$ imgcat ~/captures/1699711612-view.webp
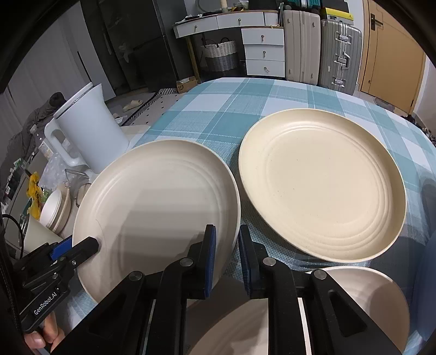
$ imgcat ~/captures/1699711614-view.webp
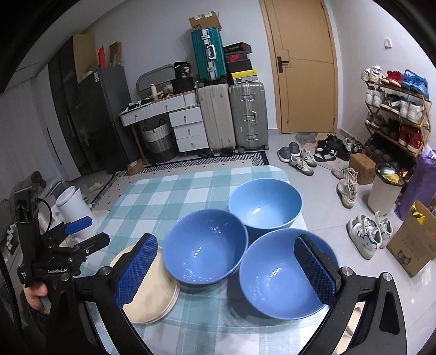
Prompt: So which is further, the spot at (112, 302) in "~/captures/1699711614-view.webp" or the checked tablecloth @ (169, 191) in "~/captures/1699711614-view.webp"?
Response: The checked tablecloth @ (169, 191) in "~/captures/1699711614-view.webp" is deeper.

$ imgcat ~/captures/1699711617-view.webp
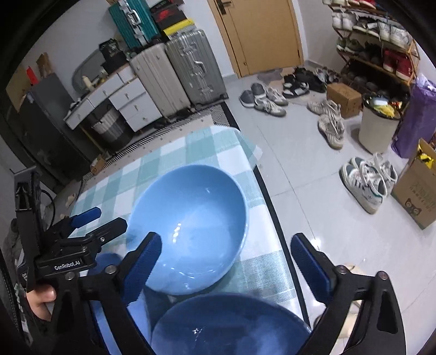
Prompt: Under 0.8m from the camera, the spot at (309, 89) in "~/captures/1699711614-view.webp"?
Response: No

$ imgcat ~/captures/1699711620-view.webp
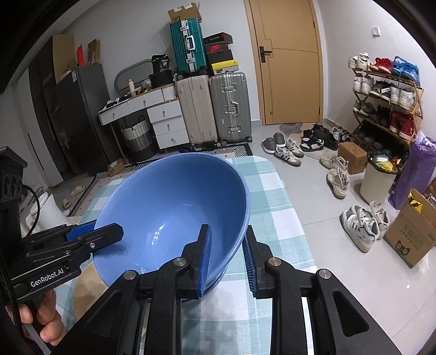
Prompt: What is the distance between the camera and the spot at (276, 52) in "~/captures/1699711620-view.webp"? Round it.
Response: The spot at (276, 52) in "~/captures/1699711620-view.webp" sits about 1.65m away.

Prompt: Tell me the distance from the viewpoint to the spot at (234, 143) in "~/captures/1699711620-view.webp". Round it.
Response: It's 1.90m away.

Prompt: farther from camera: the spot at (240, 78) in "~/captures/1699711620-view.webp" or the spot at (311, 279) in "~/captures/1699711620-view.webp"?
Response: Probably the spot at (240, 78) in "~/captures/1699711620-view.webp".

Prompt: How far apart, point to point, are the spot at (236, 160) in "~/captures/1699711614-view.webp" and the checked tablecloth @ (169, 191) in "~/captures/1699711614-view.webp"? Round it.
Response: They're about 1.27m apart.

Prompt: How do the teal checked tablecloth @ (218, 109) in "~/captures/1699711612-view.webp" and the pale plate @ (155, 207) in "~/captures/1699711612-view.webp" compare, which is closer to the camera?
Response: It's the pale plate.

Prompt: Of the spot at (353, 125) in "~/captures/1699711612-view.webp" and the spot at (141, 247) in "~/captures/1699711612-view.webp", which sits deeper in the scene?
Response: I'd go with the spot at (353, 125) in "~/captures/1699711612-view.webp".

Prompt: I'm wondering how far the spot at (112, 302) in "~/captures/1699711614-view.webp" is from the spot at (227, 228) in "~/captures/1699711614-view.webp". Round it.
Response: approx 0.36m

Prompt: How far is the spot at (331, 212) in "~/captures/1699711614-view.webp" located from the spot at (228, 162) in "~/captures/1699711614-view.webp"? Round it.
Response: My estimate is 1.18m.

